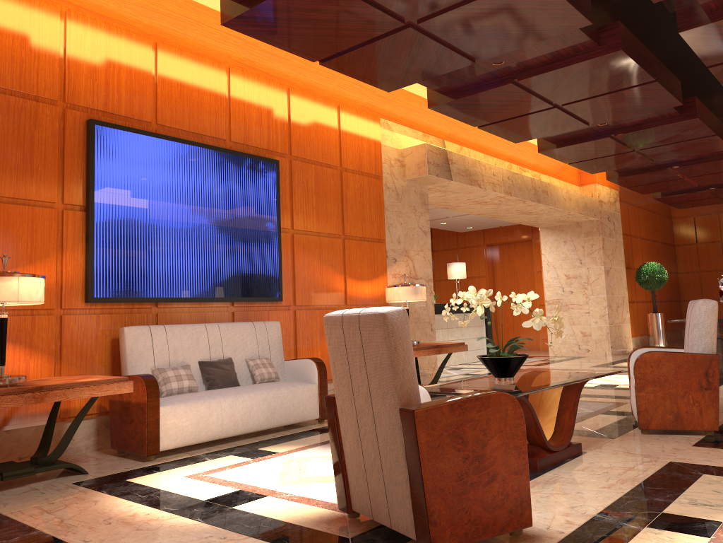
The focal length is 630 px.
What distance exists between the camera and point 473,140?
979 cm

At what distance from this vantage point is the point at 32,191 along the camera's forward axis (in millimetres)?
4611

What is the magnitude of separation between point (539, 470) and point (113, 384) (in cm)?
268

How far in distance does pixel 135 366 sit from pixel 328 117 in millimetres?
3681

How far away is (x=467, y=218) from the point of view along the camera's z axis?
43.4ft

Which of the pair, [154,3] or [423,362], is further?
[423,362]

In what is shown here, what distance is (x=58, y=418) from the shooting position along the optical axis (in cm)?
461

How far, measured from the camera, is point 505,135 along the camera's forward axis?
8.37 metres

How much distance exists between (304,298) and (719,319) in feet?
16.8

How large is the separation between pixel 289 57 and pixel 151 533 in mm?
5253

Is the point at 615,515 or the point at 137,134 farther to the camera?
the point at 137,134

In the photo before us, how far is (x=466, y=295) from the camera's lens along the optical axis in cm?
410

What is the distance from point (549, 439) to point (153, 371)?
2.94 meters

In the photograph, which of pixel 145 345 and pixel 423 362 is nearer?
pixel 145 345

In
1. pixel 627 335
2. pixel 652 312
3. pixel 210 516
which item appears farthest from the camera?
pixel 652 312

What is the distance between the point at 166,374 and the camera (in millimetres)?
4809

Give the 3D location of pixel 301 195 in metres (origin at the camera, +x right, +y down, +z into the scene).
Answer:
(-0.65, -0.55, 6.73)

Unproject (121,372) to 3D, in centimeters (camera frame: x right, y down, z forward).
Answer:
(-191, 101, 498)

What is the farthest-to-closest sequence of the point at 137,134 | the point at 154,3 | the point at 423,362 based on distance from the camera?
1. the point at 423,362
2. the point at 154,3
3. the point at 137,134

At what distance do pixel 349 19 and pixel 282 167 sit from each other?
2.01m

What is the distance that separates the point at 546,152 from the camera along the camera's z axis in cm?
935

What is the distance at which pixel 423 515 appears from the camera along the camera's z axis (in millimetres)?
2337

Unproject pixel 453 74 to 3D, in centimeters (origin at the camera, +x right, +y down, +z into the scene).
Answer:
(95, -177, 644)
